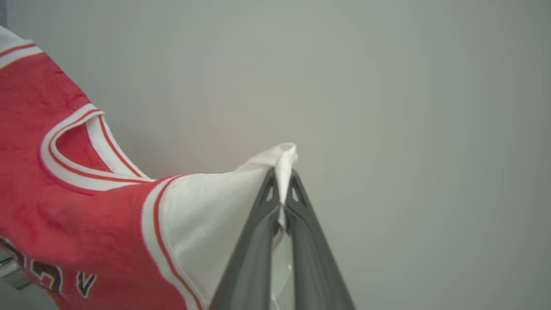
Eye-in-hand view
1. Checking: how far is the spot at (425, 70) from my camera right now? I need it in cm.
Depth: 24.6 centimetres.
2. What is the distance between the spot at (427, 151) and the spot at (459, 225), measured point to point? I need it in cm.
Around 10.6 centimetres, point to point.
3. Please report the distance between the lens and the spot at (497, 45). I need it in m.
The spot at (497, 45) sits about 0.220 metres away.
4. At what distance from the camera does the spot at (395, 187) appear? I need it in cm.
I'd estimate 27.2 centimetres.
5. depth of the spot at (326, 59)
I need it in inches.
It's about 10.6 inches away.
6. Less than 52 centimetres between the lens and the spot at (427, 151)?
yes
